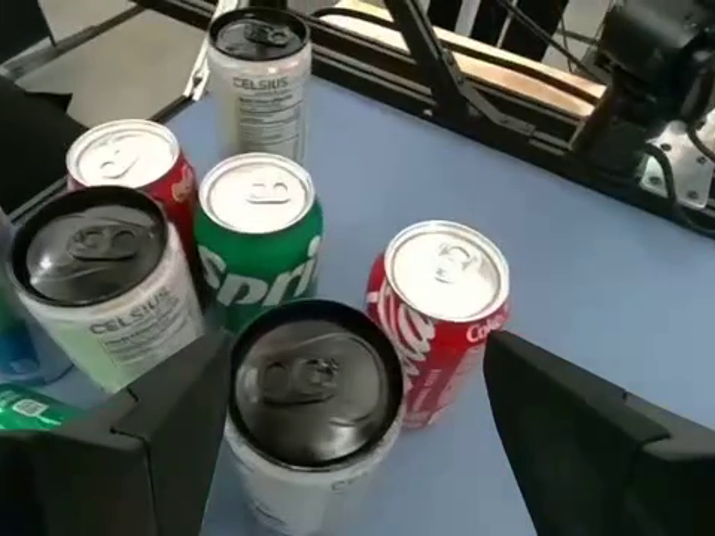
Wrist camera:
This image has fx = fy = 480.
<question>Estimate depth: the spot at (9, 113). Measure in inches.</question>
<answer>Approx. 21.4 in</answer>
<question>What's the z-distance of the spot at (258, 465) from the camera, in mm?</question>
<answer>Approx. 125 mm</answer>
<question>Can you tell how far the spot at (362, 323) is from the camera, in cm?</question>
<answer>Approx. 14.3 cm</answer>
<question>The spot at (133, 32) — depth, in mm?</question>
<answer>Approx. 1905 mm</answer>
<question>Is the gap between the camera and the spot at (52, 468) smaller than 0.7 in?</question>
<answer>No</answer>
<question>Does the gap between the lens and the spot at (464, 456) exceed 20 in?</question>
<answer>No</answer>
